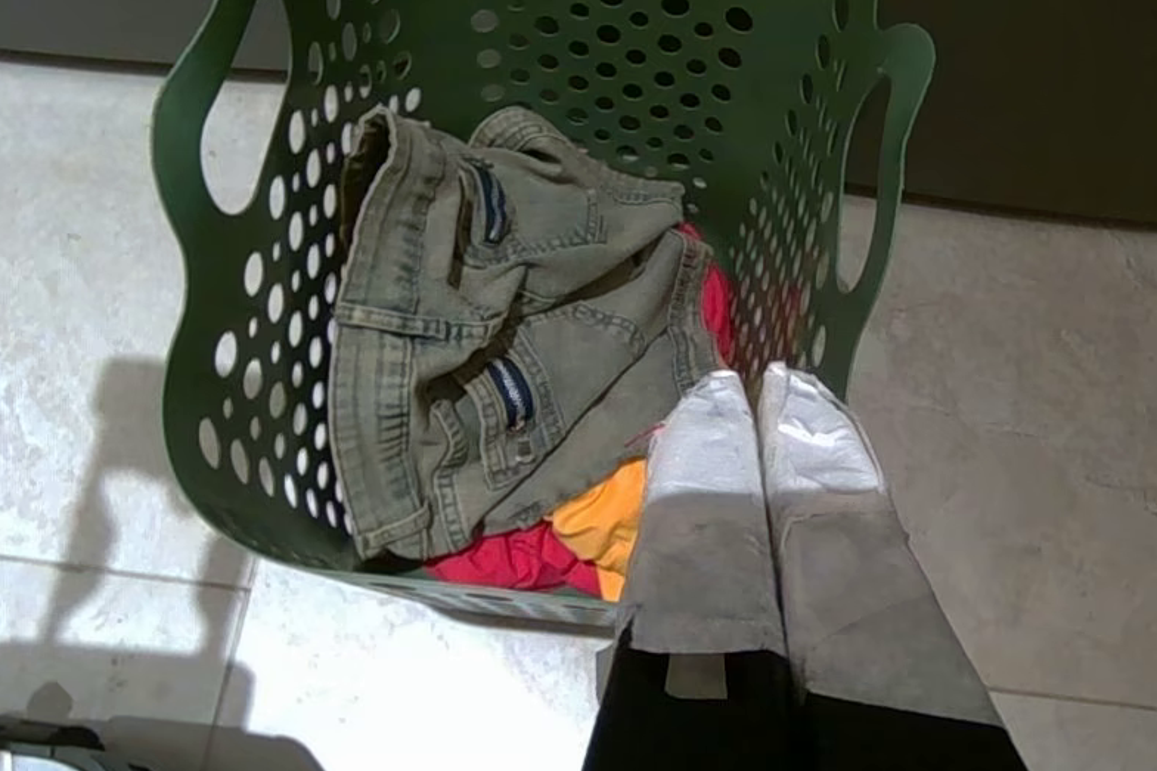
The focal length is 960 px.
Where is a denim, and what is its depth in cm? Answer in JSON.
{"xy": [524, 347], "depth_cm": 57.7}
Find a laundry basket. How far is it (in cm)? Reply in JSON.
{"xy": [654, 18], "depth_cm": 58.1}
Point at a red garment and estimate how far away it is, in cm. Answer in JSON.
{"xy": [517, 562], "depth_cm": 62.6}
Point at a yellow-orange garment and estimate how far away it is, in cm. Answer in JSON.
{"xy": [595, 520], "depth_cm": 59.4}
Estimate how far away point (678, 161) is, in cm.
69.8
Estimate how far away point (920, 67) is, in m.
0.38
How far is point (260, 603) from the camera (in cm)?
64.1
